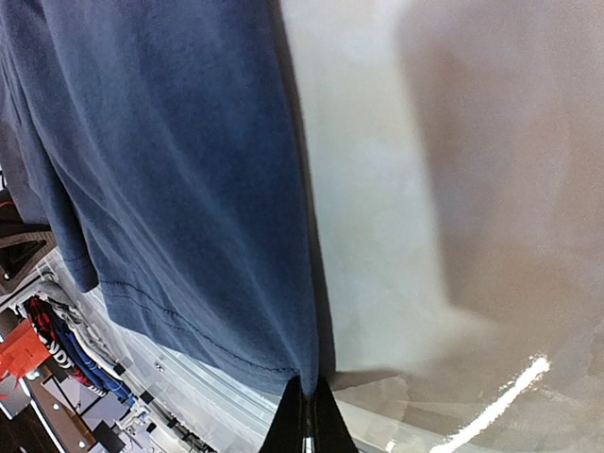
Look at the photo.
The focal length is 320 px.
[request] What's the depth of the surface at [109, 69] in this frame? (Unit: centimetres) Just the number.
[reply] 7
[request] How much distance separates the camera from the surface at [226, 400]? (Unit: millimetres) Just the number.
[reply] 174
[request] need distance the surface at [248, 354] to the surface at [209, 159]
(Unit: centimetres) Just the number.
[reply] 7
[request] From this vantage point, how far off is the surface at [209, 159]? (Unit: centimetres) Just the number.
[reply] 6
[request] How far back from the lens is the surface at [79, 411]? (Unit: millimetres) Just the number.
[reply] 2894
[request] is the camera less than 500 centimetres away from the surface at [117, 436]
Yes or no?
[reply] Yes
